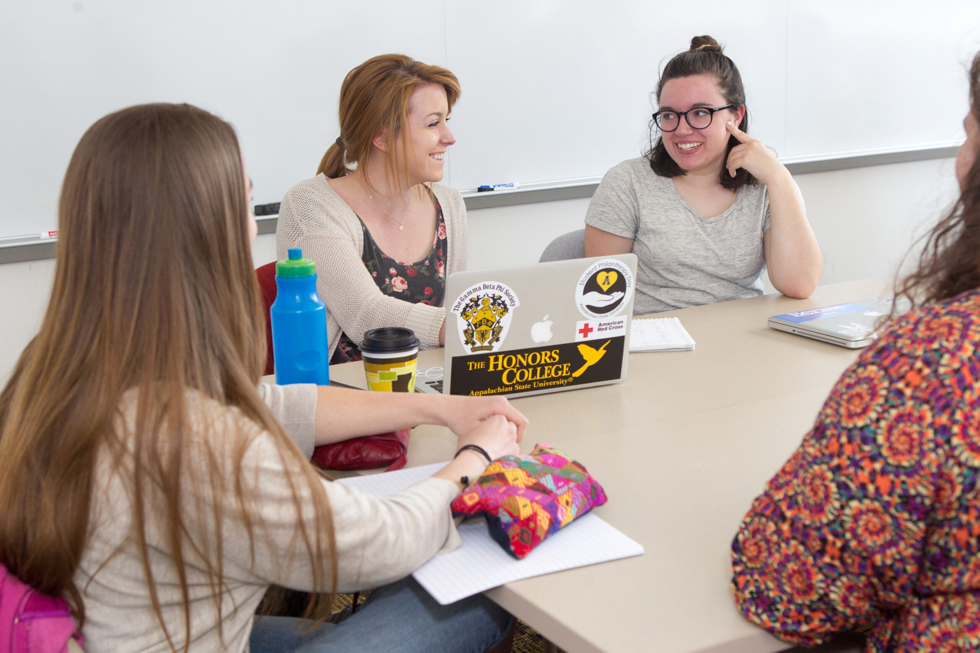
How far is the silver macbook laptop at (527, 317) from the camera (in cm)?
131.0
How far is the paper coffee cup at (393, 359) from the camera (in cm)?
128.0
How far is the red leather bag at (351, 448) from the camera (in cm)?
110.2
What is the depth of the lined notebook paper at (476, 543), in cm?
86.4
